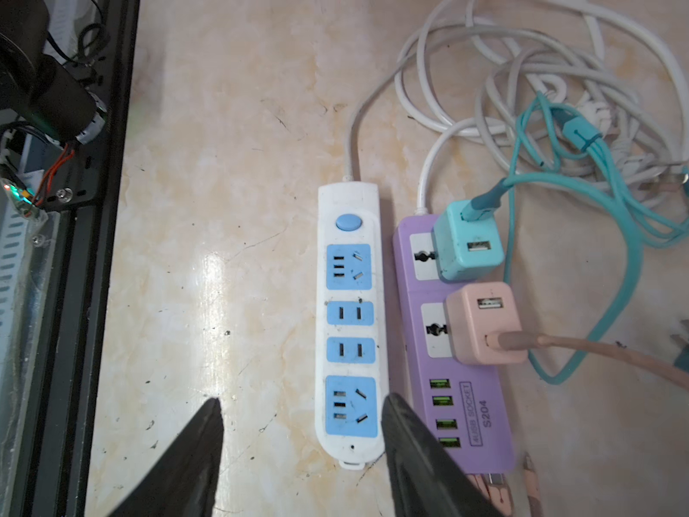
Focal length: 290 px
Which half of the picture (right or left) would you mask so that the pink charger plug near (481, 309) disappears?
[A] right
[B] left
A
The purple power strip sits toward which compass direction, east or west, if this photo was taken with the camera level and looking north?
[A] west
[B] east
B
